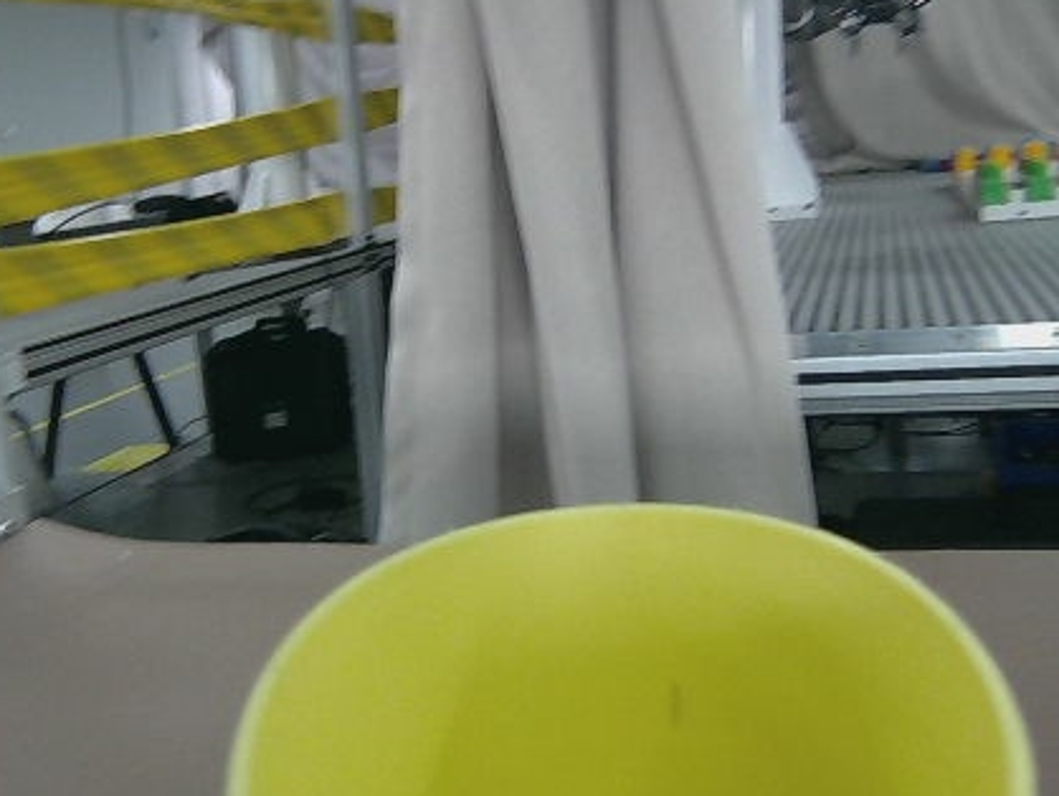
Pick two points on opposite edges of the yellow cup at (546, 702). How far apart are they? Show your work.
Physical size ≈ 7.9 cm
Edge pixels: (249, 702), (1012, 702)
Size in the image = 1012 - 249 = 763 px
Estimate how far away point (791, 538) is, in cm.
14.3
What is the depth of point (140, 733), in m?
0.426
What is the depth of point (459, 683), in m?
0.148
